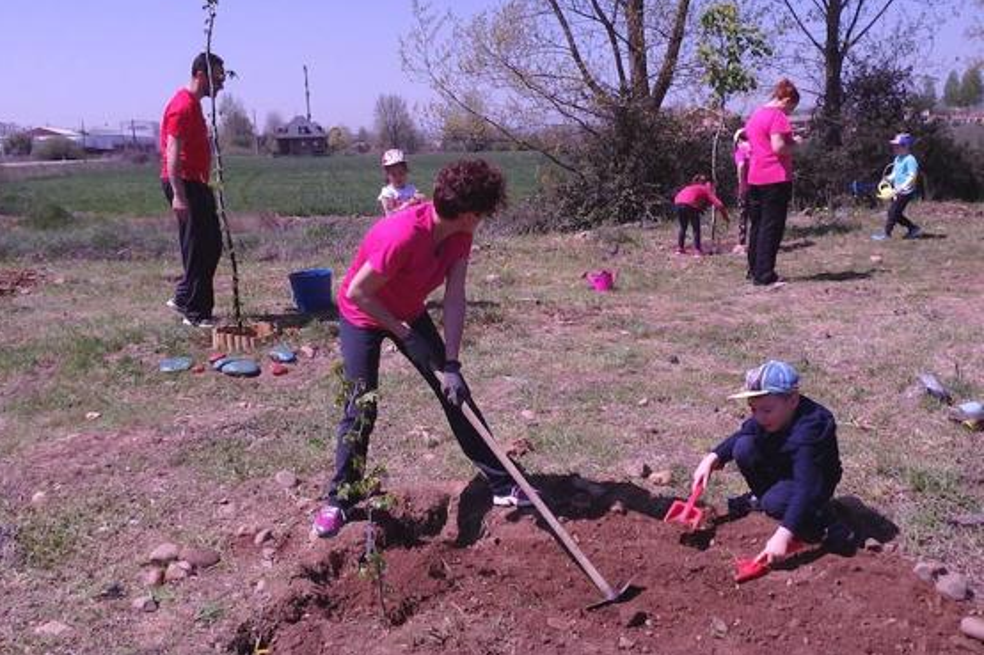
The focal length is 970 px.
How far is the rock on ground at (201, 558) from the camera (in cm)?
358.0
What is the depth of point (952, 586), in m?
3.027
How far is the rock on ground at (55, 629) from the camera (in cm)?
313.7
